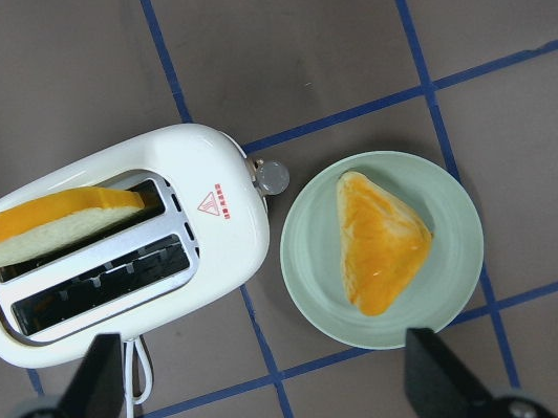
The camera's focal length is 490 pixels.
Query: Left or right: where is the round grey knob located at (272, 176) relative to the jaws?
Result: right
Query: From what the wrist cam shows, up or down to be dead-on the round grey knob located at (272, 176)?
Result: up
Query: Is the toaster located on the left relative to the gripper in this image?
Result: yes
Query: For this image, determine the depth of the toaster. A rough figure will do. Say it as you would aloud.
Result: thirty-eight centimetres
